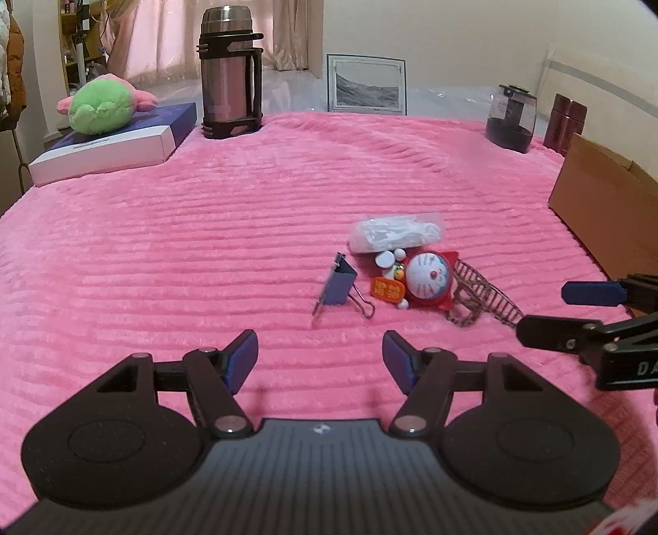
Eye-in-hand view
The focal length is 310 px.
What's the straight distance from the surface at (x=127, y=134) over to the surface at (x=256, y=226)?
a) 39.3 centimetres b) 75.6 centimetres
a) 39.3 centimetres
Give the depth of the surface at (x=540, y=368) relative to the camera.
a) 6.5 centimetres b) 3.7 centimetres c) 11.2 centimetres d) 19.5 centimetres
d) 19.5 centimetres
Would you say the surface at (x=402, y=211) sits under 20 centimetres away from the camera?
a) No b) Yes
a) No
